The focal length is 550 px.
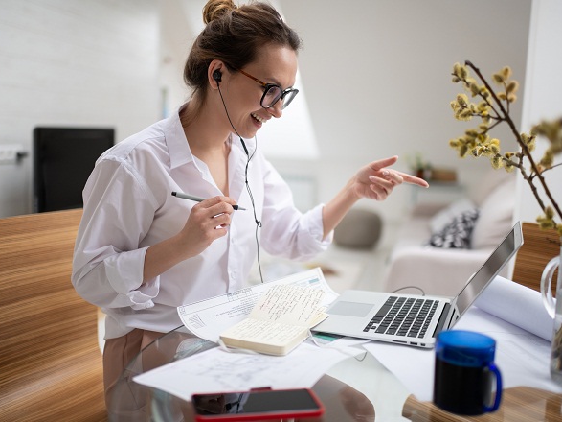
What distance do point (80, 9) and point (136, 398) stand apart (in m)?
3.28

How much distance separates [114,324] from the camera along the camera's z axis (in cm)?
135

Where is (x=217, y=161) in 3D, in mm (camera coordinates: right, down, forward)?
(-177, -138, 1544)

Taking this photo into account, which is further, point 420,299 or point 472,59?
point 472,59

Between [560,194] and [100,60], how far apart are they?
9.68 feet

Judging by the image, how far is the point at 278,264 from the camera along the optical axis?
4.56 metres

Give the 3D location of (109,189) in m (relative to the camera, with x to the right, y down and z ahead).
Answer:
(-0.39, -0.05, 1.26)

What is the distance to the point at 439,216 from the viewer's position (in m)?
4.42

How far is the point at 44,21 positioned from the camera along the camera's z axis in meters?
3.27

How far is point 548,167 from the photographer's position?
88 centimetres

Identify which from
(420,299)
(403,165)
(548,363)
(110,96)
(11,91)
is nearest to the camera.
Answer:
(548,363)

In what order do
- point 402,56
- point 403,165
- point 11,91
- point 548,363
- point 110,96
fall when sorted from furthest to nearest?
point 403,165 → point 402,56 → point 110,96 → point 11,91 → point 548,363

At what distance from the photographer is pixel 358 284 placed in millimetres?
4034

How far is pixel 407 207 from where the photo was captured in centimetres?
577

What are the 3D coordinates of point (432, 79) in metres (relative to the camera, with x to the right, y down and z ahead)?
(1.31, -1.14, 4.84)

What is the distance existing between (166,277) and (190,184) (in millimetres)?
242

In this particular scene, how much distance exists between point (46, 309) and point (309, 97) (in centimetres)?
431

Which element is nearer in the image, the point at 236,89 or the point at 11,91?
the point at 236,89

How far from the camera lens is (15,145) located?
3156 mm

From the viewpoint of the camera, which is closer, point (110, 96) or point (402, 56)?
point (110, 96)

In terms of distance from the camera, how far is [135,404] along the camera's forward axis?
90 cm

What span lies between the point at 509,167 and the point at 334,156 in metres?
5.08

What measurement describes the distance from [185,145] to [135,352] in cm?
52
